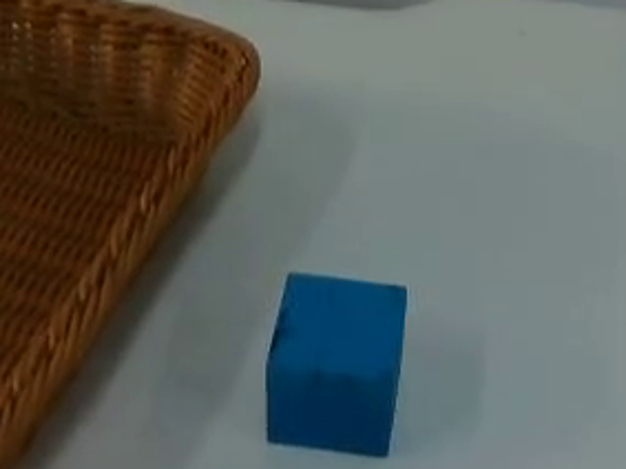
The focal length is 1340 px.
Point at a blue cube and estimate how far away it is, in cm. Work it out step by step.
Pixel: (337, 346)
Opposite edges: (323, 447), (345, 280)
Size in pixels = sqrt((345 - 323)^2 + (447 - 280)^2) = 168 px
Physical size ≈ 6.7 cm
Depth = focal length * physical size / size in pixels = 1340 * 6.7 / 168 = 53.4 cm
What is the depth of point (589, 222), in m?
0.64
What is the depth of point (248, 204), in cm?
64.4
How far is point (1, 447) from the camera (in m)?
0.46
